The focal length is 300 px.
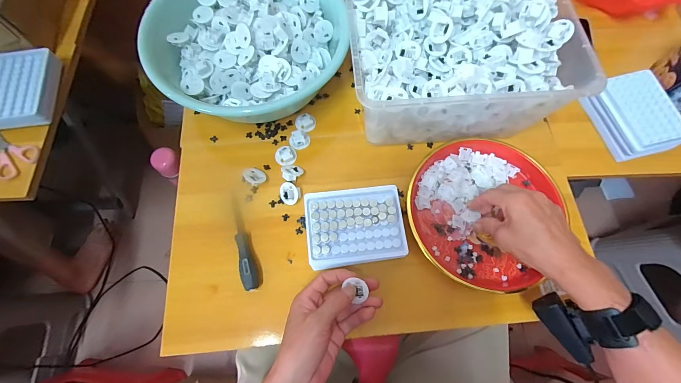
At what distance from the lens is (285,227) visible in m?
0.43

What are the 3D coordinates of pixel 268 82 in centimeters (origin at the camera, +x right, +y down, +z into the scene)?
(-10.3, -15.7, 43.3)

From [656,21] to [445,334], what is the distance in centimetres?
75.0

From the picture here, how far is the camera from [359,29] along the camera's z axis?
0.40 meters

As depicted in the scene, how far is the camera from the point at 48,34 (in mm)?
476

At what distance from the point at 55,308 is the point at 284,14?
79.9 cm

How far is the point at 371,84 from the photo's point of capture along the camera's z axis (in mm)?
388

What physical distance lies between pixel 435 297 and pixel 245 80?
415 mm

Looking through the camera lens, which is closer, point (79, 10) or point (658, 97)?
point (658, 97)

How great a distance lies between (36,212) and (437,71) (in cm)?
84.5

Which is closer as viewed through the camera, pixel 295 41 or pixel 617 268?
pixel 295 41

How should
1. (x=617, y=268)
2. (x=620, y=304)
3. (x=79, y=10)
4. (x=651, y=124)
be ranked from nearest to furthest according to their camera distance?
(x=620, y=304), (x=651, y=124), (x=79, y=10), (x=617, y=268)

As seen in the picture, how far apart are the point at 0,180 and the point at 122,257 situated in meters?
0.46

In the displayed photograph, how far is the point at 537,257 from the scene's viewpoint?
33.5cm

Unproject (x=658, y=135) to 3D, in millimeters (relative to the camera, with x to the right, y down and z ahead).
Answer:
(464, -82, 441)

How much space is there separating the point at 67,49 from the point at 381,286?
617mm

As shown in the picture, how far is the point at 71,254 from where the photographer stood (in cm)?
74.2

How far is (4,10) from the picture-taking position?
0.40m

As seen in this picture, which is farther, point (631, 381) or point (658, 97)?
point (658, 97)

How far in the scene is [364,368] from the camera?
0.54 m

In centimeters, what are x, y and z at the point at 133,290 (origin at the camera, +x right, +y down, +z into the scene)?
(-54.6, 26.1, 79.8)

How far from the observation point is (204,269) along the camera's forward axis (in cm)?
40.1

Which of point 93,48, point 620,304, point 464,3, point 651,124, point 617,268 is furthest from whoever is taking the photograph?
point 617,268
